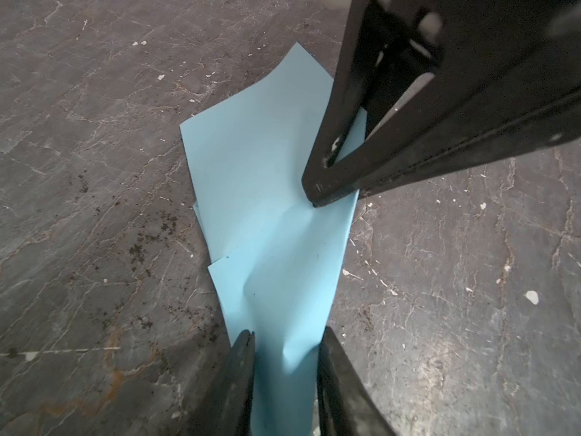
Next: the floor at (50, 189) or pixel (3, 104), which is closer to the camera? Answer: The floor at (50, 189).
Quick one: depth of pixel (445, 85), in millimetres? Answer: 54 mm.
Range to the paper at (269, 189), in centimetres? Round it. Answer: 14 cm.
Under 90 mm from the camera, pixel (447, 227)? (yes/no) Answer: No.
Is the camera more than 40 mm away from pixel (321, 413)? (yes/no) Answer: Yes.
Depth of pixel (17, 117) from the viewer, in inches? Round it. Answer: 6 in.
